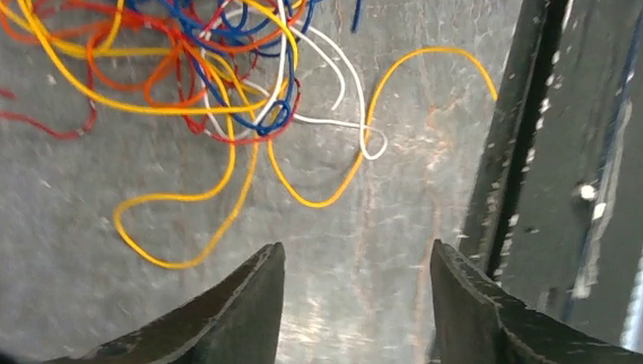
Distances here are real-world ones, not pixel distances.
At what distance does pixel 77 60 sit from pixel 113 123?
3.0cm

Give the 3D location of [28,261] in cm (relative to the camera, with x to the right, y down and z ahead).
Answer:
(-12.5, 3.4, 21.8)

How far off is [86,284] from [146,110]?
8.4 centimetres

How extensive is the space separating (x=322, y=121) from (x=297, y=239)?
0.062 metres

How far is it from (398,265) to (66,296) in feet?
0.530

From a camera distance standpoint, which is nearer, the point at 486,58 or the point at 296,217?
the point at 296,217

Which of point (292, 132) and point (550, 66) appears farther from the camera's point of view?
point (550, 66)

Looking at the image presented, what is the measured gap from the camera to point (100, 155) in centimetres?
22.5

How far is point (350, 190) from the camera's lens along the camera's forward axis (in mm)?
259

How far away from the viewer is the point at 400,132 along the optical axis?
26.8 centimetres

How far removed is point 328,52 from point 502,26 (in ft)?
0.370

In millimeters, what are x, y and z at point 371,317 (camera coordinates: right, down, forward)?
(28, 74, 264)

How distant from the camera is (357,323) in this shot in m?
0.262

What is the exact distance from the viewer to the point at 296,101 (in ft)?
0.803

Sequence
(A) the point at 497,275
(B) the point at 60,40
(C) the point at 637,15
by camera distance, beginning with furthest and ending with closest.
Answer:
(C) the point at 637,15
(A) the point at 497,275
(B) the point at 60,40

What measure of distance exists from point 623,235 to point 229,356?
1.036 feet

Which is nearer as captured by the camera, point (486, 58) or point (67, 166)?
point (67, 166)

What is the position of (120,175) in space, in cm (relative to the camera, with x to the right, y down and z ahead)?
(-9.0, -0.3, 22.7)

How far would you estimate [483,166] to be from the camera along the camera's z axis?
28.5 centimetres

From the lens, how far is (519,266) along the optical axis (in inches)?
11.47

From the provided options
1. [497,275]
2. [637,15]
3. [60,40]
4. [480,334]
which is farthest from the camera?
[637,15]

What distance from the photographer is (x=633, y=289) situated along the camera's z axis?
31.5cm

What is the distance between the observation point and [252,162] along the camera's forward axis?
0.243 m
